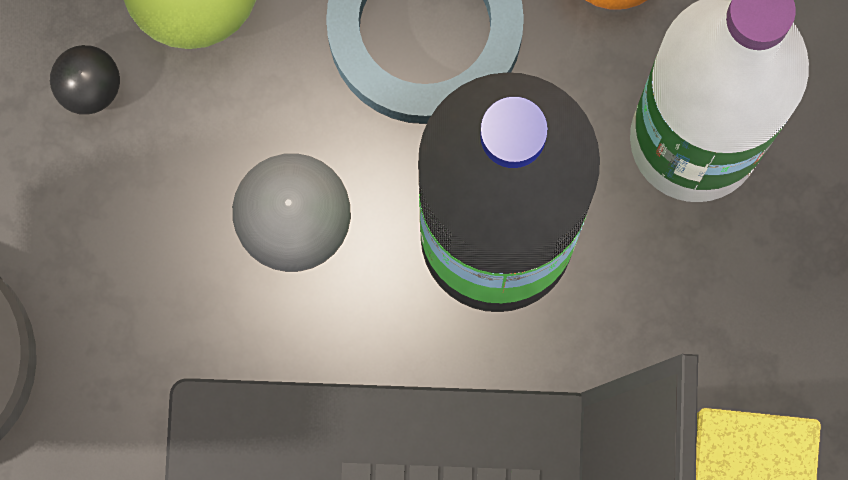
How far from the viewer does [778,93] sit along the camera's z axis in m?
1.248

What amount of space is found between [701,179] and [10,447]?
41.8 cm

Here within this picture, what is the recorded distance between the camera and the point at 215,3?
1.407 meters

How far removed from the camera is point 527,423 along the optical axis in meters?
1.422

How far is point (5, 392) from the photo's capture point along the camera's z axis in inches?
55.24

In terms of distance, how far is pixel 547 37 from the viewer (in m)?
1.469

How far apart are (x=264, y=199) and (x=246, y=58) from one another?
11.5 cm

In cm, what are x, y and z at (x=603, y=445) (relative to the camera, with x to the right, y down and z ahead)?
(9.7, 11.1, 136.3)

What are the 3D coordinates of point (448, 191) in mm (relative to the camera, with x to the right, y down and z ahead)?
(12, -23, 1201)

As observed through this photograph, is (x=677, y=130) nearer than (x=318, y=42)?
Yes

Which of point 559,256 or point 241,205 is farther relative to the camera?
point 241,205

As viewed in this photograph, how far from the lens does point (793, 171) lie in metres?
1.456

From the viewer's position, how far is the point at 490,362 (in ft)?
4.724

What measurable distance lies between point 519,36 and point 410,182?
10.5cm

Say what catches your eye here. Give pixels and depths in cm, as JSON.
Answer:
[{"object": "bottle", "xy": [718, 96], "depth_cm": 124.3}]

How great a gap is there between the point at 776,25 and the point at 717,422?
308mm

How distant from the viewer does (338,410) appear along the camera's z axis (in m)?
1.424
